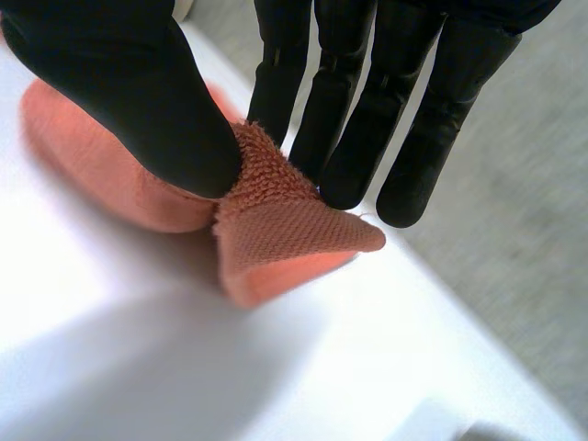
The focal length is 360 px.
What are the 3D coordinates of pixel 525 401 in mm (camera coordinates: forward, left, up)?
(430, -281, -222)

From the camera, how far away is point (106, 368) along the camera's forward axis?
6.55 inches

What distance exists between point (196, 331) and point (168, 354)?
0.022 m

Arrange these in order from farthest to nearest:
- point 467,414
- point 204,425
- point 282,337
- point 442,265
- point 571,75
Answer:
point 442,265 > point 571,75 > point 467,414 > point 282,337 > point 204,425

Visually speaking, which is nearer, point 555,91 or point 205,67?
point 555,91

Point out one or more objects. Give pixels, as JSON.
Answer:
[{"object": "orange towel", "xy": [285, 230]}]

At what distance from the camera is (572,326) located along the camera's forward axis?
0.468 m

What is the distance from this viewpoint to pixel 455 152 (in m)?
0.515

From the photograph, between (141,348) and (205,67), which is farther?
(205,67)

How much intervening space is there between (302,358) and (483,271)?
15.06 inches

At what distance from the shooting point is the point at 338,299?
12.66 inches

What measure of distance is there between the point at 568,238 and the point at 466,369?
9.00 inches

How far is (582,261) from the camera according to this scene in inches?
17.92

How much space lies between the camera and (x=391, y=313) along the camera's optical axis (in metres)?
0.367

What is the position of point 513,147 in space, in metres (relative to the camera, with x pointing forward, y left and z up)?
(0.478, -0.296, 0.094)

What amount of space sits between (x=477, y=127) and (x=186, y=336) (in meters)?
0.473

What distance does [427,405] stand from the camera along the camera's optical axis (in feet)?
0.955

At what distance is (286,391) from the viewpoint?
21.5cm
